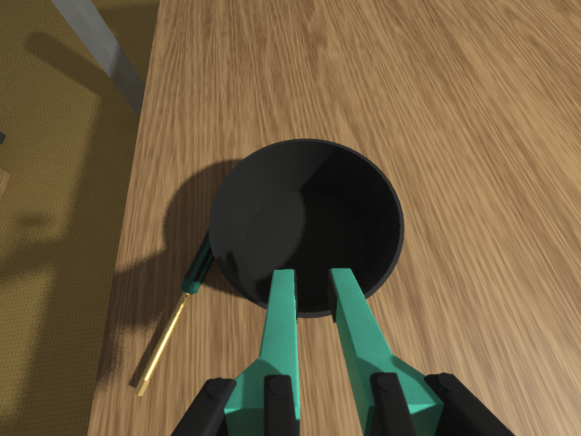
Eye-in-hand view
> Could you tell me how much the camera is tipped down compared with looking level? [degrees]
66
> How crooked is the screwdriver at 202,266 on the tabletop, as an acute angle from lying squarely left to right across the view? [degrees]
71
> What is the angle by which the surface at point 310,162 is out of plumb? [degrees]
6
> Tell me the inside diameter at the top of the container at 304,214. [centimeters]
12
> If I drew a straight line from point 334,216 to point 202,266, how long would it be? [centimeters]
12
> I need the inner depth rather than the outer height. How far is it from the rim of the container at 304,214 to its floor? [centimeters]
6
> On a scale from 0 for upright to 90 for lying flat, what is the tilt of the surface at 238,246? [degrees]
13
